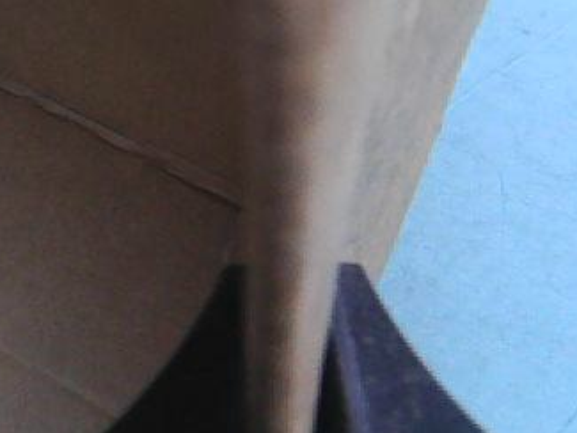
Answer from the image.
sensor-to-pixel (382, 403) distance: 3.4 inches
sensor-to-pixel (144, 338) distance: 8.5 inches
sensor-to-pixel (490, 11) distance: 10.6 inches
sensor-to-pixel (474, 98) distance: 10.1 inches
